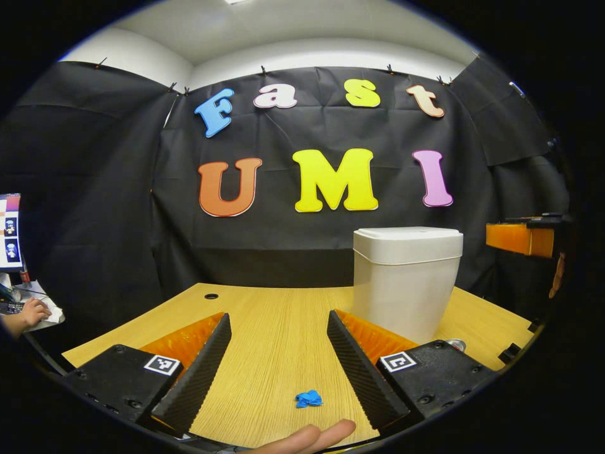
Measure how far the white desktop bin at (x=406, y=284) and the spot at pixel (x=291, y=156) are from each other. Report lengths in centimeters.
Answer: 70.7 cm
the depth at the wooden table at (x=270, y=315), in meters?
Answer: 0.512 m
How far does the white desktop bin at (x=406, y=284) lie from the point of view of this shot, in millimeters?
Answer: 280 mm
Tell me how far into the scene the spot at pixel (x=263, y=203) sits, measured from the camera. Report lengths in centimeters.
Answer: 79.5 cm
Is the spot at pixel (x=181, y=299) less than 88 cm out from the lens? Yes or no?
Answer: yes
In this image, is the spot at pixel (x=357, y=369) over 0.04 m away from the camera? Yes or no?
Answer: yes
